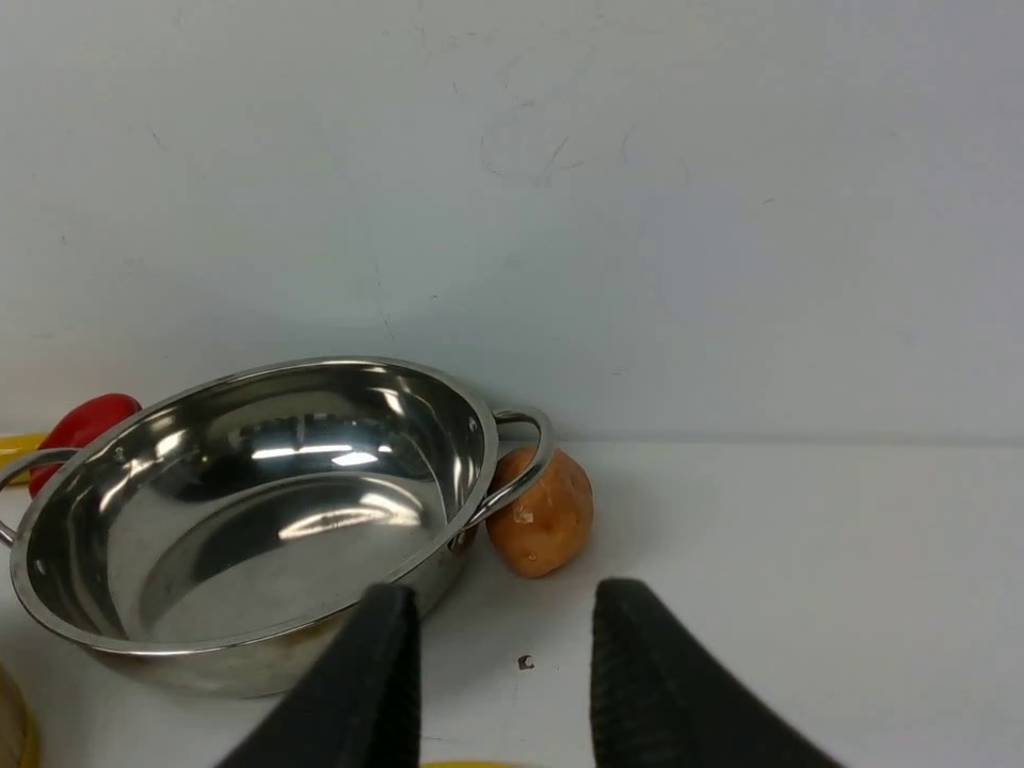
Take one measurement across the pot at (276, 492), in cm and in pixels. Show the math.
Actual size ≈ 28.0 cm
Edge pixels: (36, 620), (544, 416)
Size in pixels = √((544 - 36)² + (620 - 416)²) = 547 px
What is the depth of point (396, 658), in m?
0.095
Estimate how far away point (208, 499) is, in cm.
64.4
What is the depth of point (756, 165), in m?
0.535
